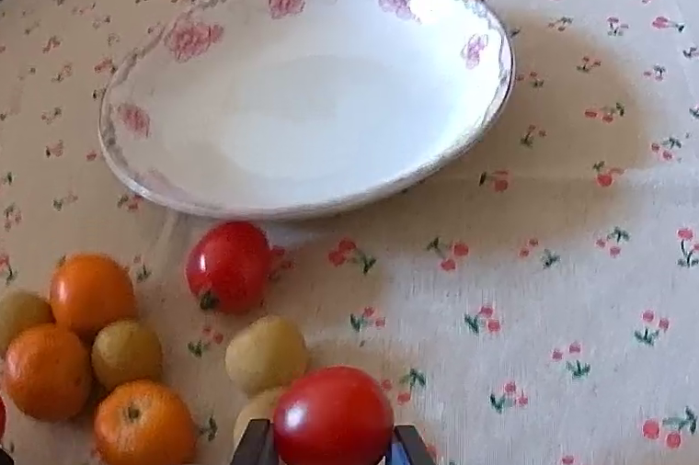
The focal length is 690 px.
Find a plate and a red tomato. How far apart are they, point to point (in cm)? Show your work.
Plate: pixel (309, 92), depth ~ 32.3 cm
Red tomato: pixel (334, 415), depth ~ 13.8 cm
Offset across the image ~ 11.9 cm
Depth offset = 32.3 - 13.8 = 18.5 cm
Total distance = sqrt(offset across the image**2 + depth offset**2) = sqrt(11.9**2 + 18.5**2) = 22.0 cm
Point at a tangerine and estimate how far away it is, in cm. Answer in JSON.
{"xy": [145, 428], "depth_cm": 20.8}
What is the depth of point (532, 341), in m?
0.228
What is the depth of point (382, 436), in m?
0.139
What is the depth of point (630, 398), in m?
0.208
